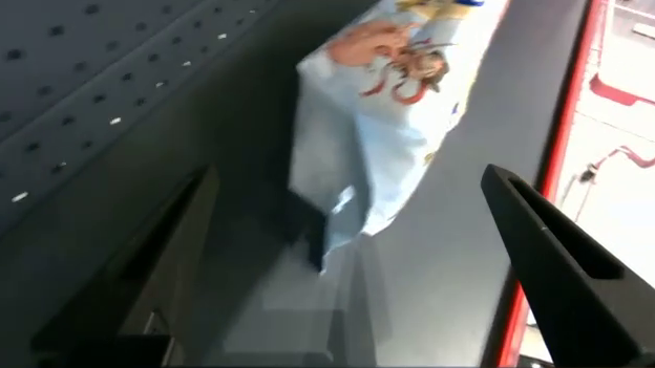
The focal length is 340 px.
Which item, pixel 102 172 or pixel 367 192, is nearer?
pixel 367 192

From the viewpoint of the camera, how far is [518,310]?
0.694ft

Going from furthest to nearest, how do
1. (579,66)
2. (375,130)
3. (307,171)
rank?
1. (579,66)
2. (307,171)
3. (375,130)

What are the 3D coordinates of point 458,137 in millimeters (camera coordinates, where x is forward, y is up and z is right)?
(274, 36, 103)

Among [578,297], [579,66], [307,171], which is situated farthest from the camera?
[579,66]

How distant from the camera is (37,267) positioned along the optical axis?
21.4cm

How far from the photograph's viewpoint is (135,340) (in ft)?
0.21

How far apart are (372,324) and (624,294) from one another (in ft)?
0.47

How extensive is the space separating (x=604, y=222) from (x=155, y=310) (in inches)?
63.49

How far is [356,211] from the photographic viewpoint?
0.17 meters

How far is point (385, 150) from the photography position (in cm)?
15.6

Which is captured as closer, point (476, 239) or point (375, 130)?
point (375, 130)

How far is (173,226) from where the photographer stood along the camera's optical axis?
0.10m

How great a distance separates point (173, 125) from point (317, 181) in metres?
0.14

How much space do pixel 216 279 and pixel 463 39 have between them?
195 millimetres

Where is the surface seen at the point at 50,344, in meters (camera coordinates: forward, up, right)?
(0.063, -0.030, -0.052)

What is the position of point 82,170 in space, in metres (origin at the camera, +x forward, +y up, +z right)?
(0.250, 0.010, -0.181)

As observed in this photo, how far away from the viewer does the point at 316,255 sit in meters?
0.22

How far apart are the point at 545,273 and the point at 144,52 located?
289 millimetres

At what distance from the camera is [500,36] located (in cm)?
33.5

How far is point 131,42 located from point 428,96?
0.22 m

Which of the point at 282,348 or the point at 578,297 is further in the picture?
the point at 282,348

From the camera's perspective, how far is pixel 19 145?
8.37 inches
